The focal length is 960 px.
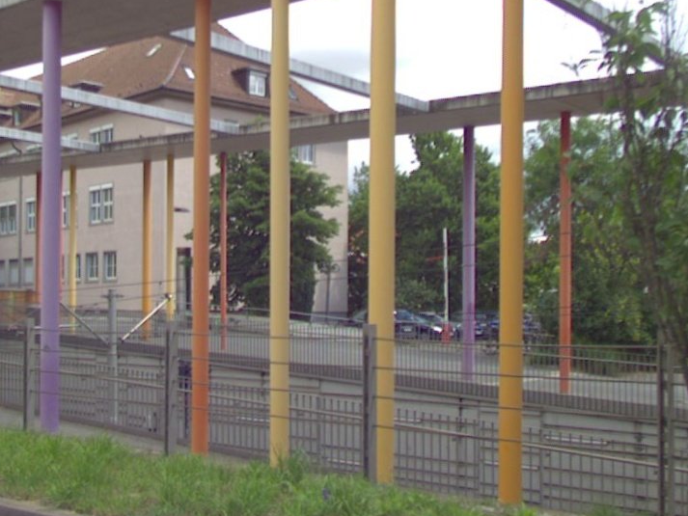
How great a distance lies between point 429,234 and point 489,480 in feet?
118

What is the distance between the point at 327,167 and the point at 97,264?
48.5 ft

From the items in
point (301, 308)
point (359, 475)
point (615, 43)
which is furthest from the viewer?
point (301, 308)

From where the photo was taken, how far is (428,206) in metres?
55.7

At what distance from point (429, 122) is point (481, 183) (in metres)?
35.4

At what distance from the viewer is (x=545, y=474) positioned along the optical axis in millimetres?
20921

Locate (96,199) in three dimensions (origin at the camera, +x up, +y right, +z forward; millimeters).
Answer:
(3302, -14039, 53547)

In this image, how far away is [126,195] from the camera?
51.3 m

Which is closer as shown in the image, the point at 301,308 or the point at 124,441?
the point at 124,441

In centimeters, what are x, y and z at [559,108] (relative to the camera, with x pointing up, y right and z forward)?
(315, 458, 2198)

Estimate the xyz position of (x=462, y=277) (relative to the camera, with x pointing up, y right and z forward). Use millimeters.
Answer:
(-1090, 6611, 56787)

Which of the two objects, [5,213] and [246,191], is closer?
[246,191]

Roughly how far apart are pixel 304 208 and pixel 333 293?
18.5 meters

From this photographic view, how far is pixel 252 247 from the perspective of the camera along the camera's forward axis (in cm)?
3969

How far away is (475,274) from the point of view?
57.6 metres

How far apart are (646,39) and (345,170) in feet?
179

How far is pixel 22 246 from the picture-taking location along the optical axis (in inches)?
2328

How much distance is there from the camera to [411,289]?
2124 inches

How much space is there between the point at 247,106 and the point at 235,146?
1046 inches

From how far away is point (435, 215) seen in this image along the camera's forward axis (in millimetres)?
55178

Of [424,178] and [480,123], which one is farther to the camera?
[424,178]

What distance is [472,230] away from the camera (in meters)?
54.9

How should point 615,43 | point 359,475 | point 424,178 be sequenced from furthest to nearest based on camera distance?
point 424,178
point 359,475
point 615,43
